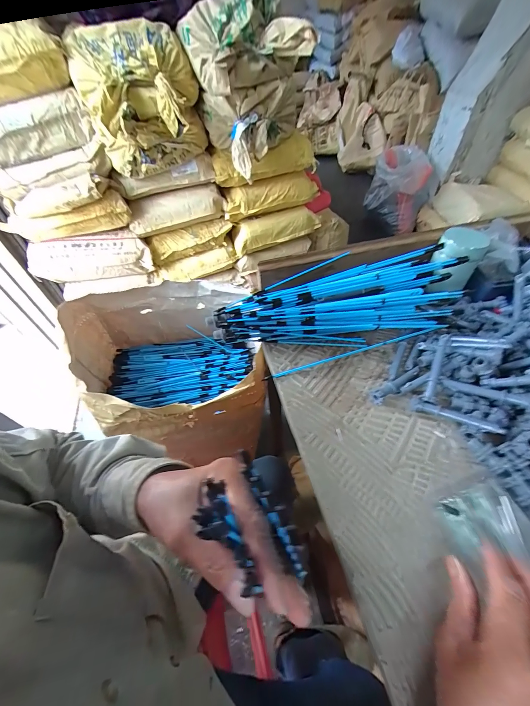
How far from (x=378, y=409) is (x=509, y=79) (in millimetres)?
2207

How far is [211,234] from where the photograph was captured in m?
1.287

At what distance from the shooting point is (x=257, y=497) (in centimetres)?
18.0

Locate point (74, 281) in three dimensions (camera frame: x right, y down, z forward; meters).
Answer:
(-0.839, -0.314, 1.224)

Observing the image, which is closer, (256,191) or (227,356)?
(227,356)

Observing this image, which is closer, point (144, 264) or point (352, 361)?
point (352, 361)

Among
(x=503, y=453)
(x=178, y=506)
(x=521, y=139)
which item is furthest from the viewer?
(x=521, y=139)

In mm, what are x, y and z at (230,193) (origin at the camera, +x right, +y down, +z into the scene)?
(-149, -689, 1201)

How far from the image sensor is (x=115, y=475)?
0.249 meters

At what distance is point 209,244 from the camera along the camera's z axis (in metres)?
1.292

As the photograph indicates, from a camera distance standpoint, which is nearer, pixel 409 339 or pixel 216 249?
pixel 409 339

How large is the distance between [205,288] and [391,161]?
1.930m

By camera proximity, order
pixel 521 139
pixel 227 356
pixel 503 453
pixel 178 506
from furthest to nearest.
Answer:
1. pixel 521 139
2. pixel 227 356
3. pixel 503 453
4. pixel 178 506

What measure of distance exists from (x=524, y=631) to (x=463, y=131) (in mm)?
2338

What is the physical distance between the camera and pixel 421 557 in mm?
262

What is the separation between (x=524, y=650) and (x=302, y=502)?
0.723 m

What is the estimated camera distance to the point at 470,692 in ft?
0.558

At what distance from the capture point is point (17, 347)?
5.392 ft

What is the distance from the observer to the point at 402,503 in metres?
0.293

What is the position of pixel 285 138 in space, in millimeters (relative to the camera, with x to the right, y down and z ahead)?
(83, -869, 1123)

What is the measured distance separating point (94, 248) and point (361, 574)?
4.414ft

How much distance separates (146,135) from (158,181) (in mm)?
177

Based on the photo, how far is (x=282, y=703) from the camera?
13.89 inches
